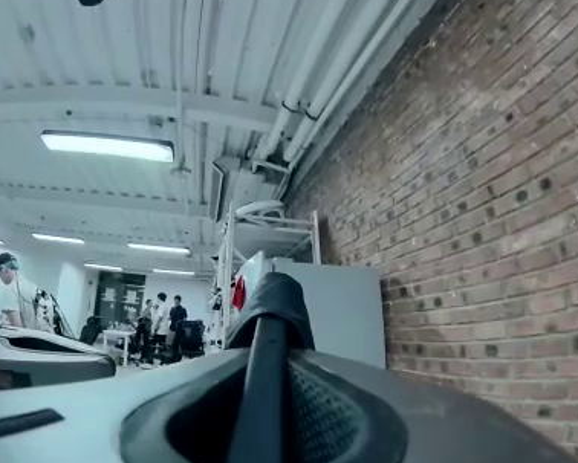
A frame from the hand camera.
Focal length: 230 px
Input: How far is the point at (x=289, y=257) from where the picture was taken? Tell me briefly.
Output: 6.9 ft or so.
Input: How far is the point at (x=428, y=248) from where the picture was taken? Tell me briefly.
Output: 2.7 ft or so.
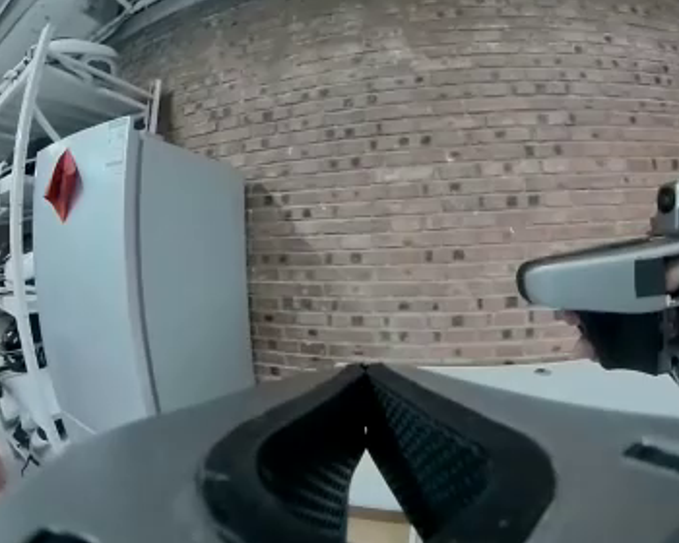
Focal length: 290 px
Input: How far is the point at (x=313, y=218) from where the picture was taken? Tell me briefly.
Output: 3.6 ft or so.
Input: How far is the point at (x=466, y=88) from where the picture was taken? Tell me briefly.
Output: 2.8 ft or so.
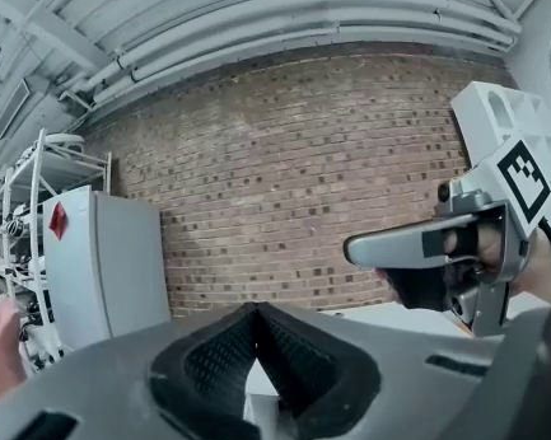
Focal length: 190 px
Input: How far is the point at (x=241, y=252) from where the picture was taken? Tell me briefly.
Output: 3.8 ft or so.
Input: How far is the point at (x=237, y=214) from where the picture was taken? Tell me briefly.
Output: 3.8 ft or so.
